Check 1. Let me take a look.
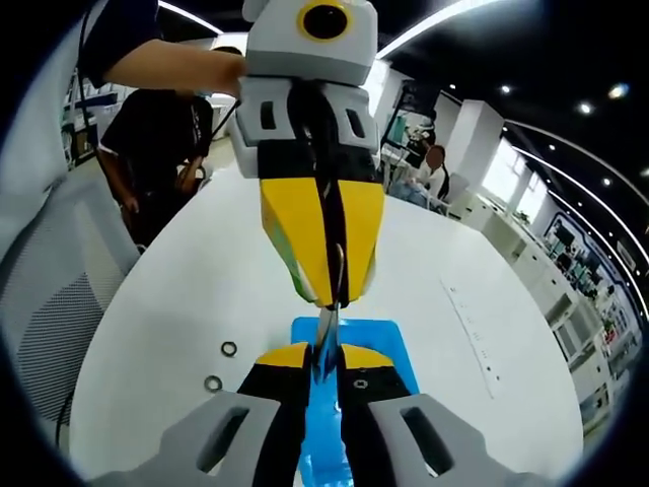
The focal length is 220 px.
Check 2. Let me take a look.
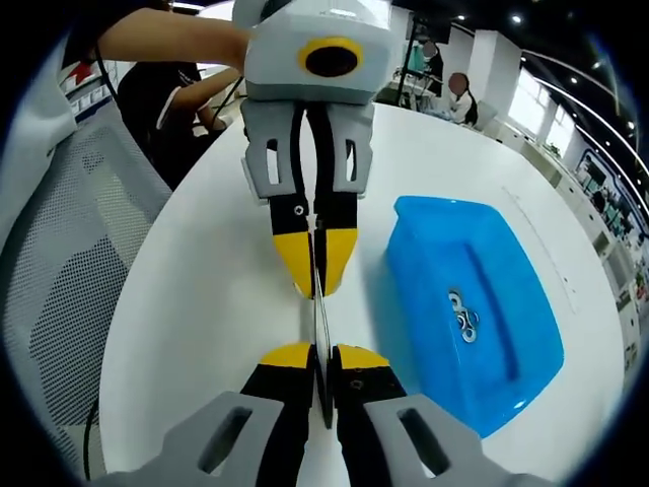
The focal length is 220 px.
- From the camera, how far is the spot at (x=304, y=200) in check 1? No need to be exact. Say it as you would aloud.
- Eight centimetres
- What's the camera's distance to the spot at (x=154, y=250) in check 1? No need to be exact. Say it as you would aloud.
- Twenty-six centimetres
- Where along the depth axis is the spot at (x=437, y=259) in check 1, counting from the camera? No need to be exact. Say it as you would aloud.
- Fifty-one centimetres
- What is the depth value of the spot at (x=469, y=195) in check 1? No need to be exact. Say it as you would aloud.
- Three hundred four centimetres
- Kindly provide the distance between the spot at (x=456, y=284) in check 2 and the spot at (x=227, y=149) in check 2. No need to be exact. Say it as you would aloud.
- Thirty-six centimetres
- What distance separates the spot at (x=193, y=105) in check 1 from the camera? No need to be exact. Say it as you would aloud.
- Sixty-one centimetres
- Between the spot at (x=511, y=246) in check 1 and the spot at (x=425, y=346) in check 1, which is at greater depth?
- The spot at (x=511, y=246) in check 1
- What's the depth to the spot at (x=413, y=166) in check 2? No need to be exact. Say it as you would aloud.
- Thirty centimetres
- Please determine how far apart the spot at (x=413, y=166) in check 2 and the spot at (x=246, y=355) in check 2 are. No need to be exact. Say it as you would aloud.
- Thirty-three centimetres
